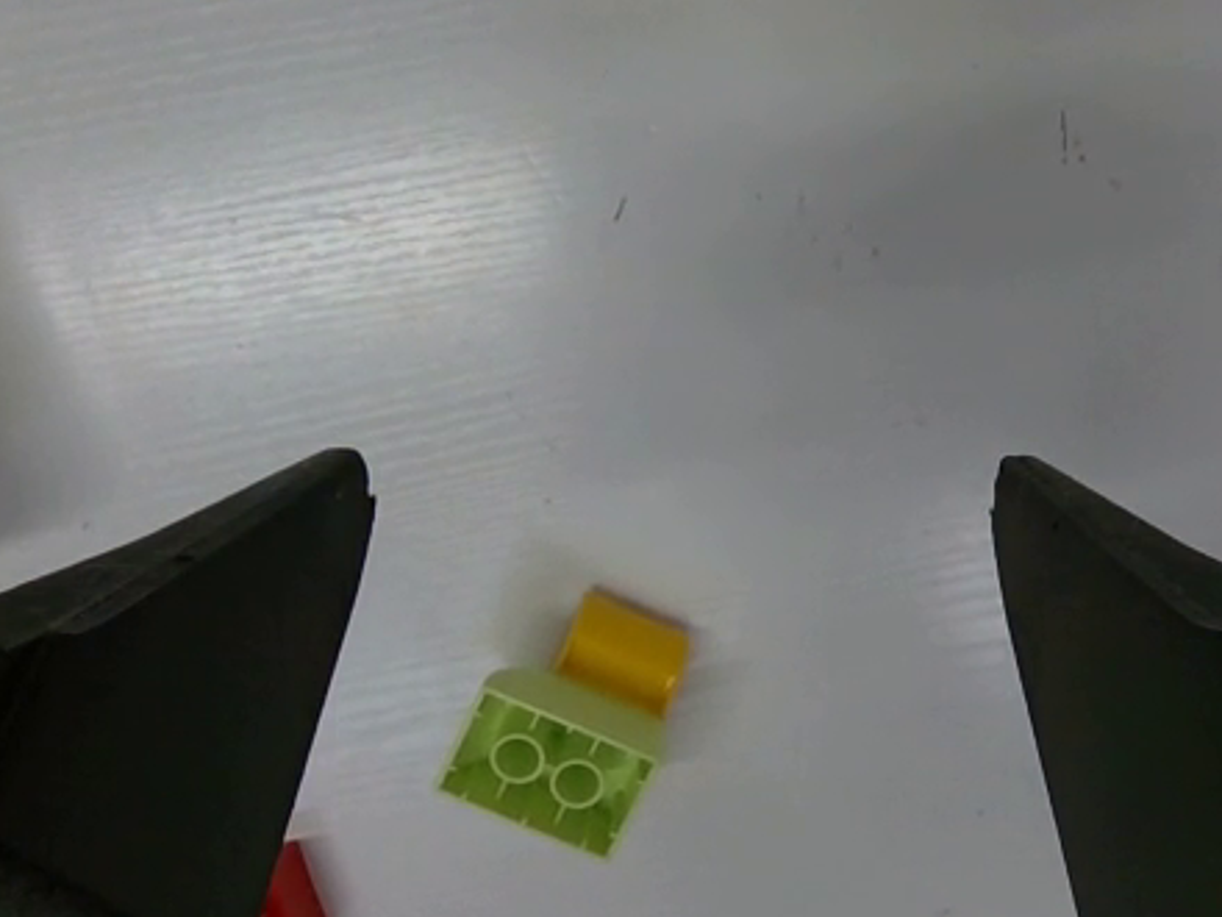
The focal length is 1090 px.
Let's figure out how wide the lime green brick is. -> 46 mm.
